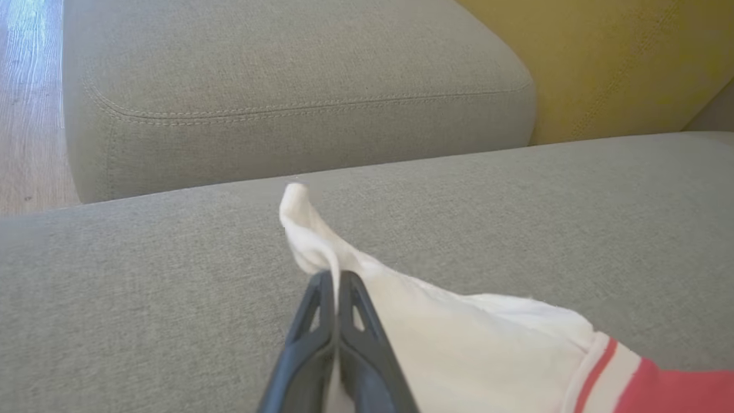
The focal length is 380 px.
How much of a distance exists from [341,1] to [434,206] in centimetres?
35.1

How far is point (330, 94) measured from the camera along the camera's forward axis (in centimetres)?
38.9

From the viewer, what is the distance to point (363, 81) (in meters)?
0.410

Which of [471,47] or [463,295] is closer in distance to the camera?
[463,295]

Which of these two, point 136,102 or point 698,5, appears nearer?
point 136,102

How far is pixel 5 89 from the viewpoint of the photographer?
793 mm

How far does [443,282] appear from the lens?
0.651 ft

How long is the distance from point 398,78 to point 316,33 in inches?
3.94

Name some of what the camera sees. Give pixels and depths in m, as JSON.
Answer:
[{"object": "yellow backrest", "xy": [611, 26], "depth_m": 0.506}]

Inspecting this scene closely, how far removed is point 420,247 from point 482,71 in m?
0.358

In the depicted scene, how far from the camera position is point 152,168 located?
32.3cm

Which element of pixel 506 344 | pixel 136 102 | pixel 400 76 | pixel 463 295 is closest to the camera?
pixel 506 344

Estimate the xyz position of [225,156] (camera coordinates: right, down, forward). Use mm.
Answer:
(-131, -47, 345)

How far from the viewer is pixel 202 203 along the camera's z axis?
221 mm

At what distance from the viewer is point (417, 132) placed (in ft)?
1.455

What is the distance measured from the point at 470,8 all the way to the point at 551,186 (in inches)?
19.75

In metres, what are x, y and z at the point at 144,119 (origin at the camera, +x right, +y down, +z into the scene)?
(-0.192, -0.076, 0.317)

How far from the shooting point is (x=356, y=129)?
40.5 cm
